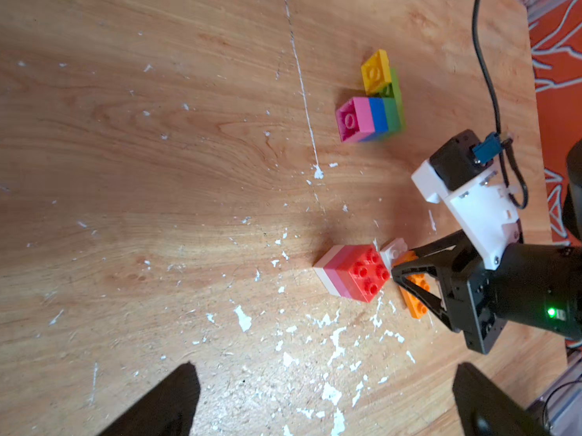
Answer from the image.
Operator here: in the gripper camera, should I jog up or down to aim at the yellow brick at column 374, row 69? Up
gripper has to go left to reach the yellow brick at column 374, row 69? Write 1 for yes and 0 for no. 0
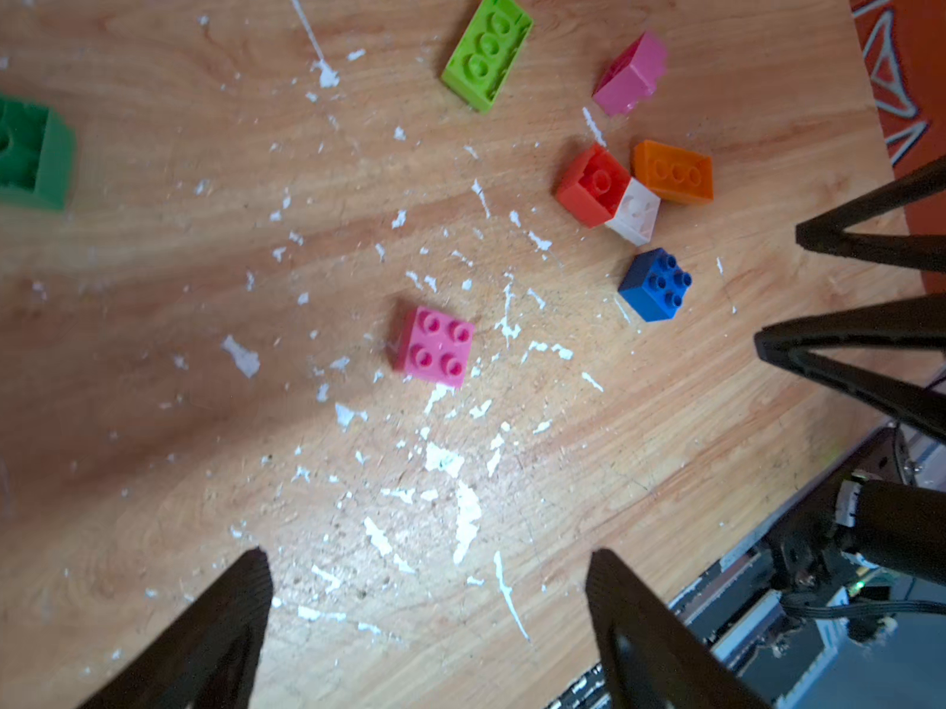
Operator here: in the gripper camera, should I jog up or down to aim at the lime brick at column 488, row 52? Up
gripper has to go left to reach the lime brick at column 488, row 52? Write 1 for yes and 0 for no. 0
